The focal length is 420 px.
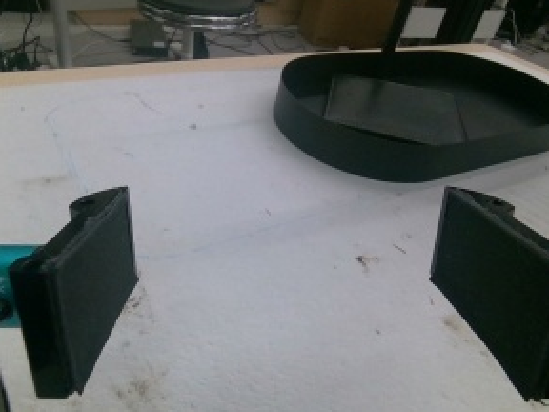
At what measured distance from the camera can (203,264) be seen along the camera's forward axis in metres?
0.20

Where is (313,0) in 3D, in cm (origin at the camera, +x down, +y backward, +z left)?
(-127.3, -258.8, -23.8)

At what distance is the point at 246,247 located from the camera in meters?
0.21

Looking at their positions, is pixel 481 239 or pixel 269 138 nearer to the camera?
pixel 481 239

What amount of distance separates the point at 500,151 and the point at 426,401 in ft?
0.75

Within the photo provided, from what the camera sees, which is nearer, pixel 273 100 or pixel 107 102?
pixel 107 102

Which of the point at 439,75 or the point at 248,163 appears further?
the point at 439,75

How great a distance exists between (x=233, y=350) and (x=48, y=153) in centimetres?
16.9

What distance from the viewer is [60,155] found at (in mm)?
244

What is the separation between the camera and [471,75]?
1.528 feet

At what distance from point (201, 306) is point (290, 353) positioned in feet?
0.14

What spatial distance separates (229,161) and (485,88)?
334 millimetres

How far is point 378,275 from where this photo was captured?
0.21 metres

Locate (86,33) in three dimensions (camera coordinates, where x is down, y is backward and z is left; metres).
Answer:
(-0.908, -2.111, 0.989)

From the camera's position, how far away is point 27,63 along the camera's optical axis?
5.468 feet

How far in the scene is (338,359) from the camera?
17.2 centimetres

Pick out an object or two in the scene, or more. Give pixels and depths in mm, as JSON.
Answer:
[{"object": "black oval tray", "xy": [416, 155], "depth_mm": 275}]

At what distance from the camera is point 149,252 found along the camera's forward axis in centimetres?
19.8
